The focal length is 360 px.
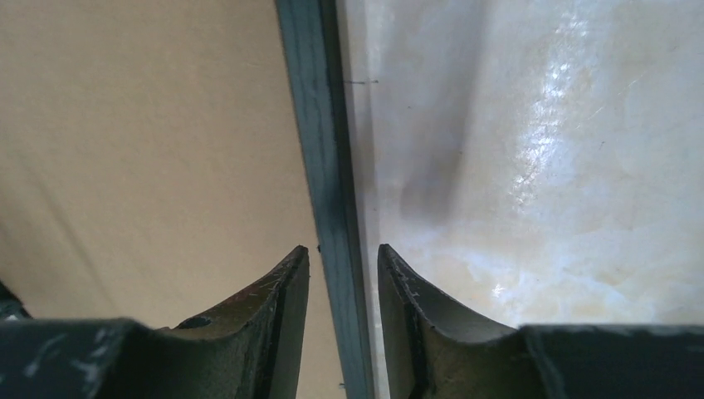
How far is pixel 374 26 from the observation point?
0.402ft

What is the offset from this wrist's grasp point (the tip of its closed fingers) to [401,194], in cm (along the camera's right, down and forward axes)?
(2.5, -2.4, 0.7)

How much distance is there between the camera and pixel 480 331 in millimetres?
66

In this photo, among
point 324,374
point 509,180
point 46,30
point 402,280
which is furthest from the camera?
point 324,374

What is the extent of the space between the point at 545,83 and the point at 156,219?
0.211 metres

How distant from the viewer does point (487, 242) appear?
0.513 feet

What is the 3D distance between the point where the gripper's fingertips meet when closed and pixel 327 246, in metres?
0.023

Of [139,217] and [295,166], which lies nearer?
[295,166]

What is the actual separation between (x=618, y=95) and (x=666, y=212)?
4.9 cm

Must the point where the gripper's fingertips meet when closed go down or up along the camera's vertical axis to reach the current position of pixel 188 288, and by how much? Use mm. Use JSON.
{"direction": "down", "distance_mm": 38}

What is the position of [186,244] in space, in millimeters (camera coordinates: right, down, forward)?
(-101, 26, 218)

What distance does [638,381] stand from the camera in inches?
1.19

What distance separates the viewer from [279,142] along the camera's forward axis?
0.159 metres

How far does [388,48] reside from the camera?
0.411 feet

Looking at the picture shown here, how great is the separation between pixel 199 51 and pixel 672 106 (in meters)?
0.169

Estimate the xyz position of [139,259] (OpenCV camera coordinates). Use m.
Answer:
(-0.145, 0.039, 0.242)

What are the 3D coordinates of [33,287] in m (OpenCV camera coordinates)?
(-0.283, 0.075, 0.314)

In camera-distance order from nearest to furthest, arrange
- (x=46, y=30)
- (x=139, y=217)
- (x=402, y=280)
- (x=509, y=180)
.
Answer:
1. (x=402, y=280)
2. (x=509, y=180)
3. (x=46, y=30)
4. (x=139, y=217)

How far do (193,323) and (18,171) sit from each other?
0.795ft

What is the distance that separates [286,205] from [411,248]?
0.212ft

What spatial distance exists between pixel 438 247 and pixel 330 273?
55 millimetres

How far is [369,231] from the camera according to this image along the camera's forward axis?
172mm

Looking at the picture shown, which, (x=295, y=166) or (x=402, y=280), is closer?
(x=402, y=280)

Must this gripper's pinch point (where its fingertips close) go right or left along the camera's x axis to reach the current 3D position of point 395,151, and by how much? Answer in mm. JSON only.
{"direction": "right", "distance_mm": 21}

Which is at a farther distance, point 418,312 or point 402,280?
point 402,280

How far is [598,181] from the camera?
0.423ft

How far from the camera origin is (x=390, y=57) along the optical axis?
12.7cm
